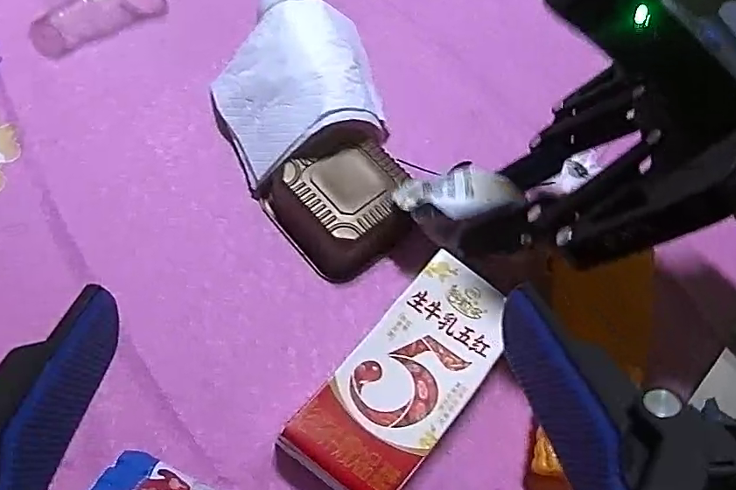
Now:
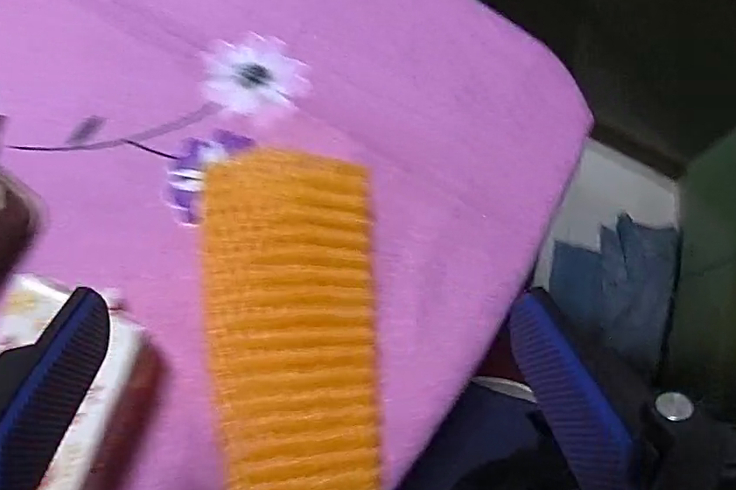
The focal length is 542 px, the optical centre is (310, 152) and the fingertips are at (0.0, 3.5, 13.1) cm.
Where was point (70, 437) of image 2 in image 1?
[458, 378]
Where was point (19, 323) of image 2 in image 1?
[437, 285]
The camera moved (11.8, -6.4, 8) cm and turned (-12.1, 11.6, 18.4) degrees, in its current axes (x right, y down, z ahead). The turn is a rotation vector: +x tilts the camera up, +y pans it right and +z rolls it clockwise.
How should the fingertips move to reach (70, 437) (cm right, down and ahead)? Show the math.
Same point in image 1: (458, 378)
Lens distortion: too large to triangulate
Estimated depth ≈ 15.0 cm
Right of the camera ≈ -8.0 cm
Down from the camera ≈ 9.6 cm
Offset = (right, down, depth) − fingertips = (-8.0, 9.6, 15.0) − (0.0, 3.5, 13.1) = (-8.0, 6.1, 1.9) cm
Between the fingers? no
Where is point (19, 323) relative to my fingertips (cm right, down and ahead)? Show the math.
Same point in image 1: (437, 285)
Lens distortion: too large to triangulate
Estimated depth ≈ 16.5 cm
Right of the camera ≈ -10.3 cm
Down from the camera ≈ 6.1 cm
Offset = (right, down, depth) − fingertips = (-10.3, 6.1, 16.5) − (0.0, 3.5, 13.1) = (-10.3, 2.6, 3.4) cm
Between the fingers? no
